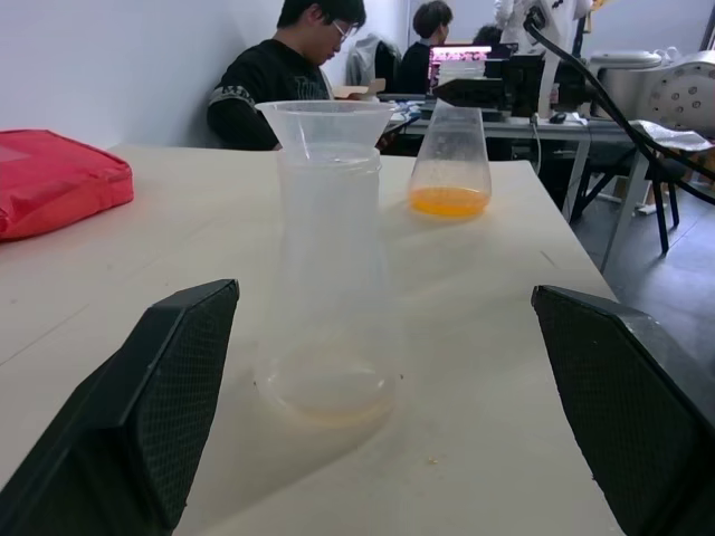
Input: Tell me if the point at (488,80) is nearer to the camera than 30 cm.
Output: no
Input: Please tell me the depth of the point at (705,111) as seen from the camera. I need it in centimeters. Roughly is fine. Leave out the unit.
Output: 35
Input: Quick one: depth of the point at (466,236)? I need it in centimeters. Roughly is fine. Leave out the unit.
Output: 47
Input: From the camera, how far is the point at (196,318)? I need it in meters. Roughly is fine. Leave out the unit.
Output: 0.08
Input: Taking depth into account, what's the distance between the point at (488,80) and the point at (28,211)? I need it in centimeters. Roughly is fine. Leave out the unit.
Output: 48
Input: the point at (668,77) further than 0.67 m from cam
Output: no
